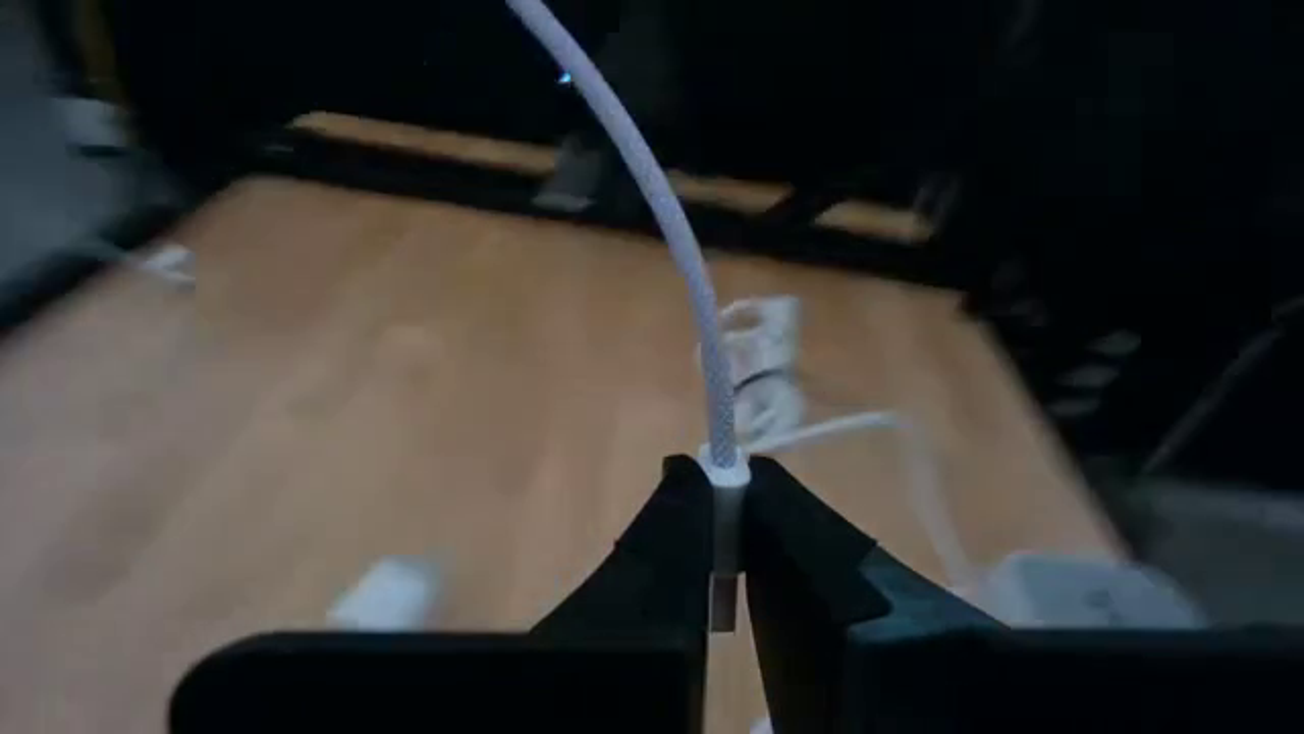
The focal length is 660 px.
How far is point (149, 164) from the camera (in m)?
0.546
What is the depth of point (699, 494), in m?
0.090
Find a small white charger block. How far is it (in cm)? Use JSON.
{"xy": [388, 604], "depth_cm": 28.2}
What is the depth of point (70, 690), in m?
0.265
